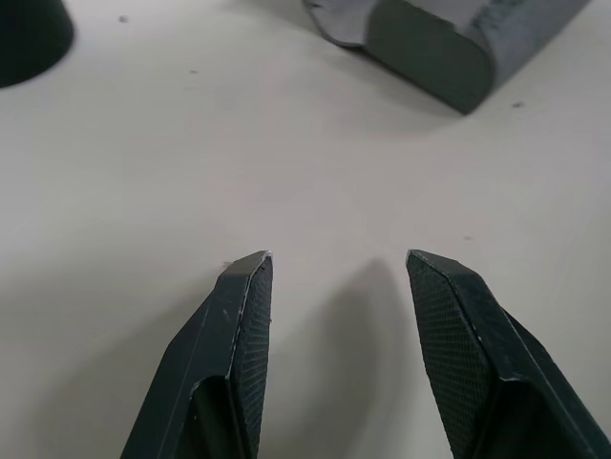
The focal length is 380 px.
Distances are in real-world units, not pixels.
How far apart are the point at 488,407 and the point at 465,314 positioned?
16 millimetres

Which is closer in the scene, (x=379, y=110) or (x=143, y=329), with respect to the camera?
(x=143, y=329)

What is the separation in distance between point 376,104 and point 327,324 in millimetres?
91

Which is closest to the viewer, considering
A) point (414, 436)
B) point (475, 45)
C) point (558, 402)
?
point (558, 402)

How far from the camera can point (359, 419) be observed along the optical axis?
92mm

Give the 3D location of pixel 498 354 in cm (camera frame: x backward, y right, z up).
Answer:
(-6.2, 3.2, -2.0)

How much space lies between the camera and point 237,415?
0.064 metres

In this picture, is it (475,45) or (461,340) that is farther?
(475,45)

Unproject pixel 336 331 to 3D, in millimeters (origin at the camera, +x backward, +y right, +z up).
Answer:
(-103, 8, -27)

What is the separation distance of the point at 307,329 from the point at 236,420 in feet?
0.135

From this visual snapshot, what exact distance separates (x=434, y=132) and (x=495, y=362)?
103mm

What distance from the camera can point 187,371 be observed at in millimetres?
61

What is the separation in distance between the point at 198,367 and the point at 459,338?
0.154ft

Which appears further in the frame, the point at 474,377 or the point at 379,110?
the point at 379,110

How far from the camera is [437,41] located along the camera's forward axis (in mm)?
133

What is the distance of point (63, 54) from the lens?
0.171 m

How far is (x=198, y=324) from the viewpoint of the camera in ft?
0.228

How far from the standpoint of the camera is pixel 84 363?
9.7cm

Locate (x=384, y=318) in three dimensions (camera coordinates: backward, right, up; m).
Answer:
(-0.104, 0.022, -0.024)

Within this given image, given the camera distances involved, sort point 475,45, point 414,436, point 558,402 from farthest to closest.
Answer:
point 475,45
point 414,436
point 558,402

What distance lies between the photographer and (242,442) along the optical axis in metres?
0.067

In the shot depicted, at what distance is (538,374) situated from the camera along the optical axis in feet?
0.195

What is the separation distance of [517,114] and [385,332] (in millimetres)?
106
